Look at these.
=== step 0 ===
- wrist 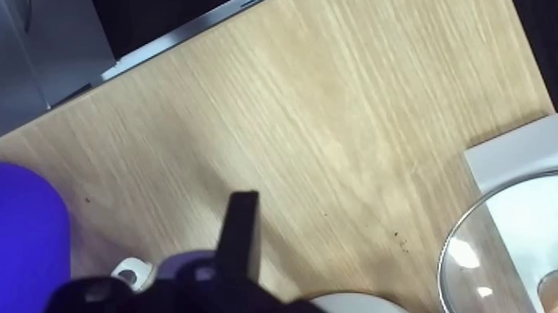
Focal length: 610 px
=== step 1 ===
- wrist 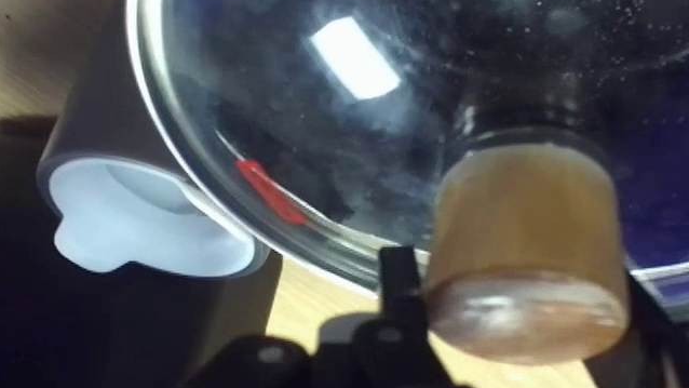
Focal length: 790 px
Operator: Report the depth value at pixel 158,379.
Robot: The distance between the lens and pixel 158,379 is 31.7cm.
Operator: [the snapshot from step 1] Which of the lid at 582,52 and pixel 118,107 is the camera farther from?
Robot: For the lid at 582,52 versus pixel 118,107, the deeper object is pixel 118,107.
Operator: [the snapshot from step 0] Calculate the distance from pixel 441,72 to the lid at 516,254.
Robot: Going straight from pixel 441,72 to the lid at 516,254 covers 14.9cm.
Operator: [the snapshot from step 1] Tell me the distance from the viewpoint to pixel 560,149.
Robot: The z-distance from the camera to pixel 560,149 is 14.6cm.
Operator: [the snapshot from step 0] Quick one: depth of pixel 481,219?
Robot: The distance from the camera to pixel 481,219 is 44.4cm.
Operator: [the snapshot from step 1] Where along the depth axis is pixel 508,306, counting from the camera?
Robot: Relative to the camera, pixel 508,306 sits at a depth of 13.5cm.
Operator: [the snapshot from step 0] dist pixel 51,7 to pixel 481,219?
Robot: The direct distance between pixel 51,7 and pixel 481,219 works out to 89.9cm.
